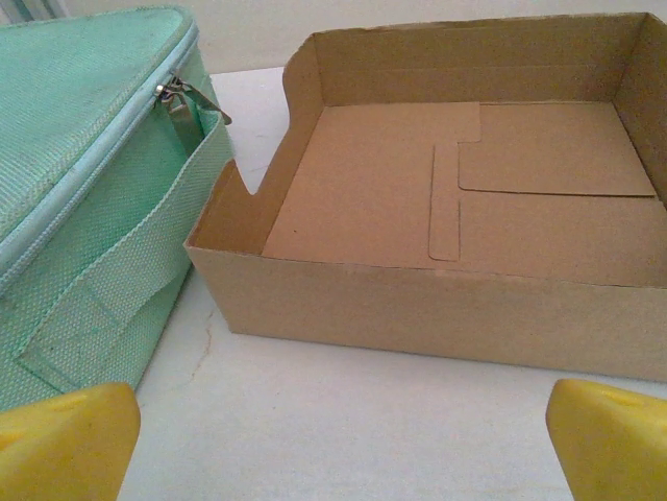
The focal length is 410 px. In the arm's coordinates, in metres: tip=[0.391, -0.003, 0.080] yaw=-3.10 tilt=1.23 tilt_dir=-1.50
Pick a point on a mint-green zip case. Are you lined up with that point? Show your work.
Mint-green zip case: at (115, 141)
Spot straight below the gripper: (361, 487)
Gap right in the image ≈ -0.085 m
Gap up in the image ≈ 0.099 m
Image right, in the arm's axes = (cos(yaw), sin(yaw)) = (cos(-3.10), sin(-3.10)) = (-0.999, -0.042)
Image up, in the arm's axes = (-sin(yaw), cos(yaw)) = (0.042, -0.999)
Move = gap right × image right + gap up × image up = -0.085 × (-0.999, -0.042) + 0.099 × (0.042, -0.999) = (0.089, -0.095) m
Target = tip + move = (0.391, -0.003) + (0.089, -0.095) = (0.480, -0.098) m
Distance to move = √(0.089² + (-0.095)²) = 0.130 m
Lined up (within 0.02 m)? 0.130 ≥ 0.02, so no
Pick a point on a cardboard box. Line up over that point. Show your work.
Cardboard box: at (456, 204)
Spot straight below the gripper: (361, 487)
Gap right in the image ≈ 0.060 m
Gap up in the image ≈ 0.137 m
Image right, in the arm's axes = (cos(yaw), sin(yaw)) = (cos(-3.10), sin(-3.10)) = (-0.999, -0.042)
Image up, in the arm's axes = (-sin(yaw), cos(yaw)) = (0.042, -0.999)
Move = gap right × image right + gap up × image up = 0.060 × (-0.999, -0.042) + 0.137 × (0.042, -0.999) = (-0.054, -0.139) m
Target = tip + move = (0.391, -0.003) + (-0.054, -0.139) = (0.337, -0.142) m
Distance to move = √((-0.054)² + (-0.139)²) = 0.149 m
Lined up before moving (within 0.02 m)? 0.149 ≥ 0.02, so no
